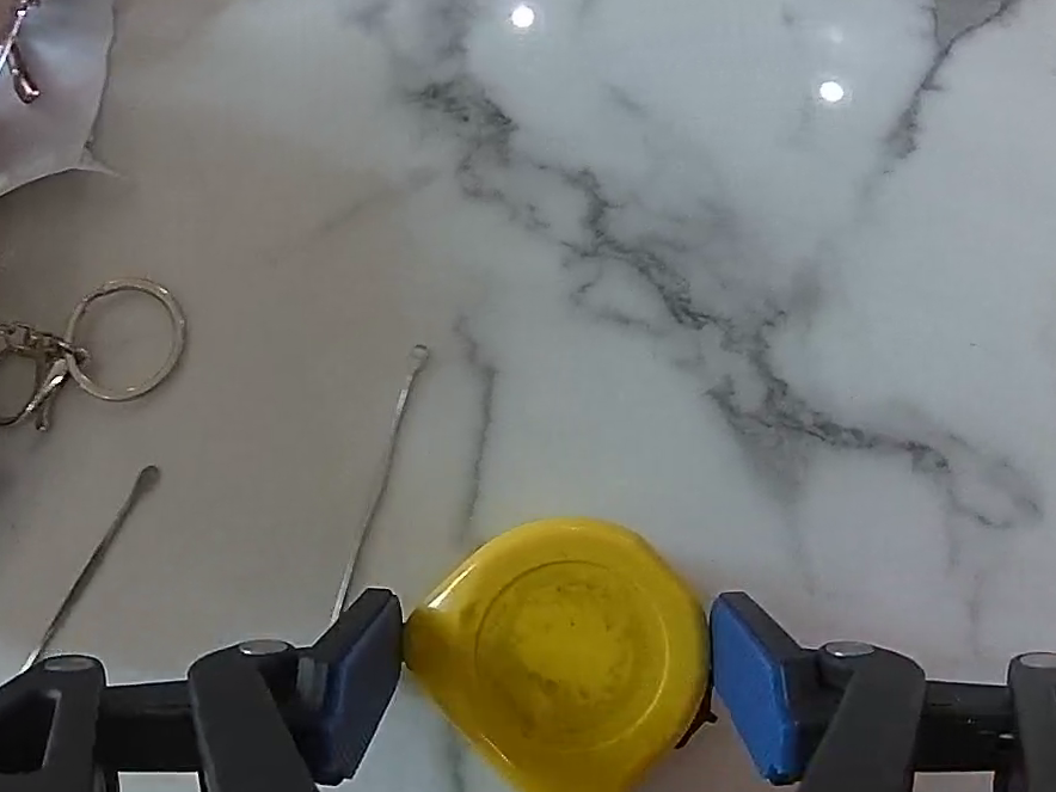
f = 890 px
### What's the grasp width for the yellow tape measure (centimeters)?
4.7

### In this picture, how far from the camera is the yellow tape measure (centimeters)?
14.4

